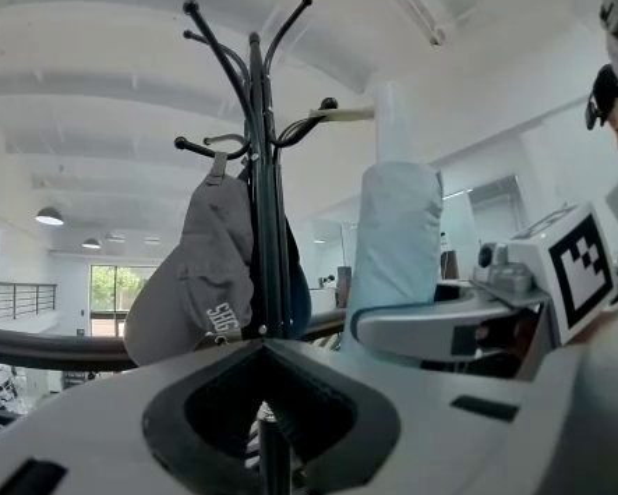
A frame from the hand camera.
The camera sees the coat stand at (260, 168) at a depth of 29.1cm.
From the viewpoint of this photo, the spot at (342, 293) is 307.0cm away.
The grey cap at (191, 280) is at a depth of 18.7cm.
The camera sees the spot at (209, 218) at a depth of 20.4cm.
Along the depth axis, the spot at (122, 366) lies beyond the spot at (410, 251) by 18.4cm.
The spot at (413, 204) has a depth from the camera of 14.0cm.
